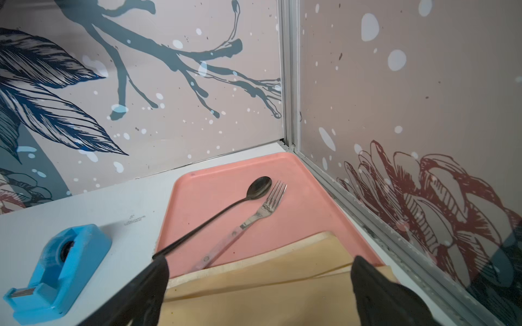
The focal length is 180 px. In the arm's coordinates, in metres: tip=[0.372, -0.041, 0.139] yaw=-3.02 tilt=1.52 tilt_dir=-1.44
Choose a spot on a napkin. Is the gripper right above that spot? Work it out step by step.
Napkin: at (254, 284)
Where the gripper would land: below the picture
Gap right in the picture ≈ -0.016 m
Gap up in the picture ≈ 0.058 m
Picture right, in the arm's axes = (cos(yaw), sin(yaw)) = (cos(-3.02), sin(-3.02)) = (-0.993, -0.121)
Picture up, in the arm's axes = (-sin(yaw), cos(yaw)) = (0.121, -0.993)
Move = gap right * picture right + gap up * picture up = -0.016 * (-0.993, -0.121) + 0.058 * (0.121, -0.993) = (0.023, -0.056) m
Target = tip + move = (0.372, -0.041) + (0.023, -0.056) = (0.395, -0.097) m
Distance to move = sqrt(0.023^2 + (-0.056)^2) = 0.061 m
Lined up (within 0.02 m)? 0.061 >= 0.02, so no
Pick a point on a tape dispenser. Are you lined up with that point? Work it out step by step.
Tape dispenser: at (59, 268)
Where the gripper would land: below the picture
Gap right in the picture ≈ -0.258 m
Gap up in the picture ≈ 0.076 m
Picture right, in the arm's axes = (cos(yaw), sin(yaw)) = (cos(-3.02), sin(-3.02)) = (-0.993, -0.121)
Picture up, in the arm's axes = (-sin(yaw), cos(yaw)) = (0.121, -0.993)
Move = gap right * picture right + gap up * picture up = -0.258 * (-0.993, -0.121) + 0.076 * (0.121, -0.993) = (0.265, -0.044) m
Target = tip + move = (0.372, -0.041) + (0.265, -0.044) = (0.637, -0.085) m
Distance to move = sqrt(0.265^2 + (-0.044)^2) = 0.269 m
Lined up (within 0.02 m)? 0.269 >= 0.02, so no
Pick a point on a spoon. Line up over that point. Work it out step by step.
Spoon: at (258, 187)
Where the gripper would land: below the picture
Gap right in the picture ≈ -0.013 m
Gap up in the picture ≈ 0.217 m
Picture right, in the arm's axes = (cos(yaw), sin(yaw)) = (cos(-3.02), sin(-3.02)) = (-0.993, -0.121)
Picture up, in the arm's axes = (-sin(yaw), cos(yaw)) = (0.121, -0.993)
Move = gap right * picture right + gap up * picture up = -0.013 * (-0.993, -0.121) + 0.217 * (0.121, -0.993) = (0.039, -0.214) m
Target = tip + move = (0.372, -0.041) + (0.039, -0.214) = (0.411, -0.255) m
Distance to move = sqrt(0.039^2 + (-0.214)^2) = 0.218 m
Lined up before the move (within 0.02 m)? 0.218 >= 0.02, so no
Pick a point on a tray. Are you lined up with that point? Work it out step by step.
Tray: at (203, 191)
Where the gripper would land: below the picture
Gap right in the picture ≈ -0.124 m
Gap up in the picture ≈ 0.232 m
Picture right, in the arm's axes = (cos(yaw), sin(yaw)) = (cos(-3.02), sin(-3.02)) = (-0.993, -0.121)
Picture up, in the arm's axes = (-sin(yaw), cos(yaw)) = (0.121, -0.993)
Move = gap right * picture right + gap up * picture up = -0.124 * (-0.993, -0.121) + 0.232 * (0.121, -0.993) = (0.151, -0.215) m
Target = tip + move = (0.372, -0.041) + (0.151, -0.215) = (0.523, -0.256) m
Distance to move = sqrt(0.151^2 + (-0.215)^2) = 0.263 m
Lined up (within 0.02 m)? 0.263 >= 0.02, so no
